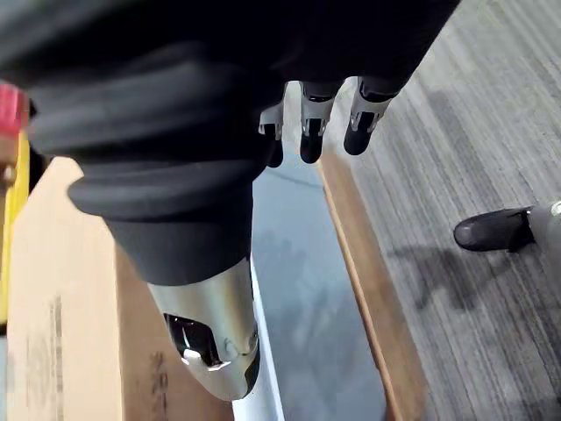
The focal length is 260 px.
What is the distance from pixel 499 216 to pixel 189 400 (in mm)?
572

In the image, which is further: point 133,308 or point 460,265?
point 460,265

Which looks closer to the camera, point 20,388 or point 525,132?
point 20,388

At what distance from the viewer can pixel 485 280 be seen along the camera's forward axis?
50.5cm

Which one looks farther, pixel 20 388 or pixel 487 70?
pixel 487 70

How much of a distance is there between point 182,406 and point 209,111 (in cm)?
17.6

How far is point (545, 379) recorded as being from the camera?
43.9 centimetres

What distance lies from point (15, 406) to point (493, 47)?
940 mm

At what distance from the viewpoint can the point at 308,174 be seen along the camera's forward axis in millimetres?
472

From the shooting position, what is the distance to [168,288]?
0.205 feet

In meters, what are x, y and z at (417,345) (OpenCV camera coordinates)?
(0.296, 0.259, 0.550)

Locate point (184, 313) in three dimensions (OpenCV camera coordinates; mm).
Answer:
(-23, 24, 69)

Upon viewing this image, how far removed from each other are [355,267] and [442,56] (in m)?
0.519

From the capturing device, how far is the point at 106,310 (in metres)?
0.158

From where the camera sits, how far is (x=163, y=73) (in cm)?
4.3

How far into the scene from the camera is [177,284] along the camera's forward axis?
2.43 inches

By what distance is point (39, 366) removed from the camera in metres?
0.216

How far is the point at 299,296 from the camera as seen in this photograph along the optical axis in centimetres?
28.6

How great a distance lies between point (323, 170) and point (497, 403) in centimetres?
53.0

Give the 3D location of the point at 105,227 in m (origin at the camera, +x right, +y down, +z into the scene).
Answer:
(-0.108, 0.005, 0.172)

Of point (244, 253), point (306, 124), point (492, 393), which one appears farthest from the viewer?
point (492, 393)

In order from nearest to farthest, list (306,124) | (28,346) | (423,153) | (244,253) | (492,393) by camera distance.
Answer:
(244,253) → (306,124) → (28,346) → (492,393) → (423,153)

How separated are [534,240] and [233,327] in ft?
2.035
